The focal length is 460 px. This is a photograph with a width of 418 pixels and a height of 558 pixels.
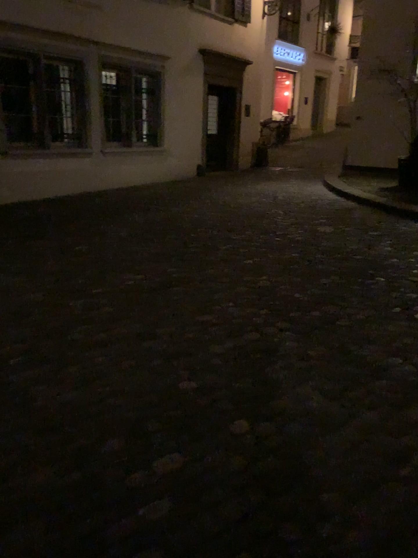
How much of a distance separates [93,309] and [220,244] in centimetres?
199

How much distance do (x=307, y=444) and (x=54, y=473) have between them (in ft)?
3.36

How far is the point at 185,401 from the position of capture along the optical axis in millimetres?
2244

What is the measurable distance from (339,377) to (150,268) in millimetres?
2134

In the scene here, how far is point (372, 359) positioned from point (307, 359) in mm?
373

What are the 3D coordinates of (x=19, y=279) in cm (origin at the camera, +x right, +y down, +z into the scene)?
(-155, 5, 380)

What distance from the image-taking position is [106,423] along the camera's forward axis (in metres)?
2.08

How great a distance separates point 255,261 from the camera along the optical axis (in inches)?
171

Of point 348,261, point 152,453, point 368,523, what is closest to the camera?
point 368,523

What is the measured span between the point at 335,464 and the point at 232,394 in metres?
0.62

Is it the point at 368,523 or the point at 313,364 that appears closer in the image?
the point at 368,523

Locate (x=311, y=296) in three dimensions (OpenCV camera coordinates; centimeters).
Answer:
(78, 18, 351)

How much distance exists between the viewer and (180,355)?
8.71ft

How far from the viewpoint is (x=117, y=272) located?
3.98m

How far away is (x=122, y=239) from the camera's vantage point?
496 cm

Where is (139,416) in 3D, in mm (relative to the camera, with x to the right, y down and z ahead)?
(-316, 658, 2125)

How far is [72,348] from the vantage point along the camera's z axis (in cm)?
271

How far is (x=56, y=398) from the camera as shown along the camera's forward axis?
7.37ft

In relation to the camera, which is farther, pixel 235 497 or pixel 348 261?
pixel 348 261

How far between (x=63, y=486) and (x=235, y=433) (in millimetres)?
726

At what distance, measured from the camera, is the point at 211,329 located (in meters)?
2.98

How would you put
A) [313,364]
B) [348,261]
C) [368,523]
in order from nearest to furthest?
[368,523] → [313,364] → [348,261]

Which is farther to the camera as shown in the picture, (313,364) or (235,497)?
(313,364)
